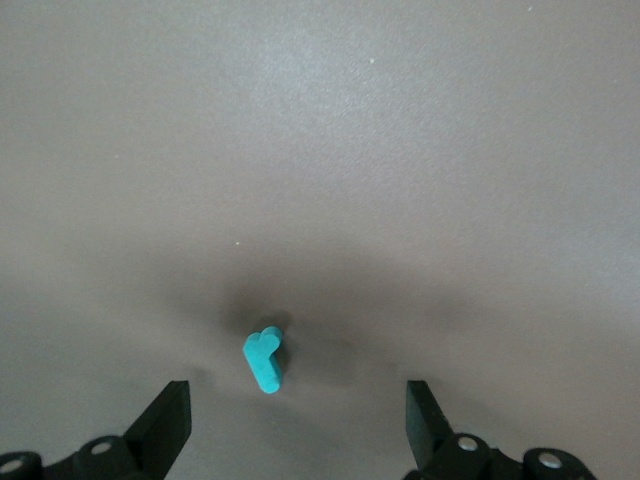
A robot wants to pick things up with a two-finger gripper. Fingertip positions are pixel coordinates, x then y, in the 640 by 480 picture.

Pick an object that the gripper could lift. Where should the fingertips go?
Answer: [[221, 354], [306, 359]]

